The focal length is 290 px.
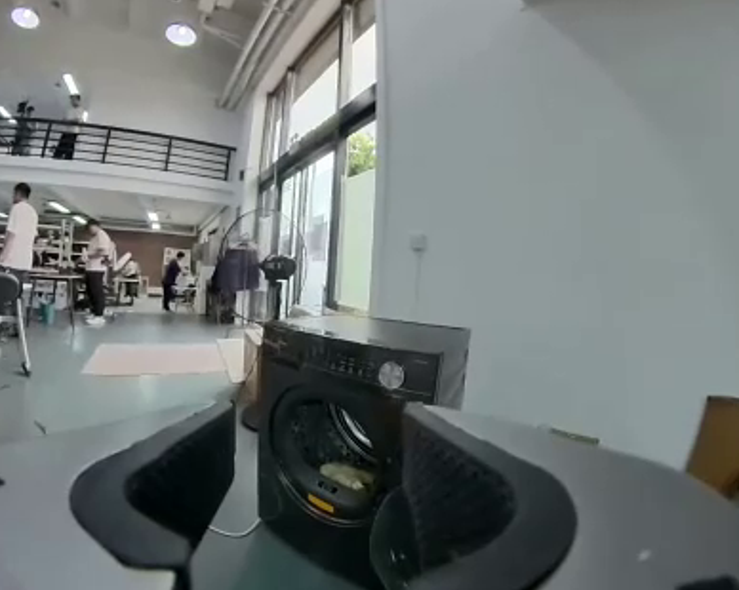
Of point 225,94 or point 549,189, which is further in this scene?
point 225,94

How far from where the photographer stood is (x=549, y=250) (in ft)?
3.582

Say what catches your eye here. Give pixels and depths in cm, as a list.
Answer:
- machine (343,436): 106.4 cm

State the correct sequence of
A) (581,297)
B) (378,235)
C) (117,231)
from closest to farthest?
(581,297), (378,235), (117,231)

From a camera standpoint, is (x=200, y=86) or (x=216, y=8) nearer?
(x=216, y=8)

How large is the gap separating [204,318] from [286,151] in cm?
336.9

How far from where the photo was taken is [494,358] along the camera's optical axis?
4.208 ft

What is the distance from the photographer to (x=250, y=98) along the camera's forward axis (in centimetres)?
454.5

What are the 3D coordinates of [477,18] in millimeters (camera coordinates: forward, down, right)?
(1156, -1486, 676)

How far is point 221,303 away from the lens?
4420 millimetres

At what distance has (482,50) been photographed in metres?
1.177

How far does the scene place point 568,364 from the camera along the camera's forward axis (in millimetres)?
1037

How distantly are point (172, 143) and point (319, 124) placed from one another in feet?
11.512

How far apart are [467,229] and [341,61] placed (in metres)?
2.720

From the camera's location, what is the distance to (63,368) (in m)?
1.637

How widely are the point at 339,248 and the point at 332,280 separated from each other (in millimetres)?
333

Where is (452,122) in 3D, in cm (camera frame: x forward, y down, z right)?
(139.1, -91.1, 47.8)

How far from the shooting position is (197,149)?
4.581m
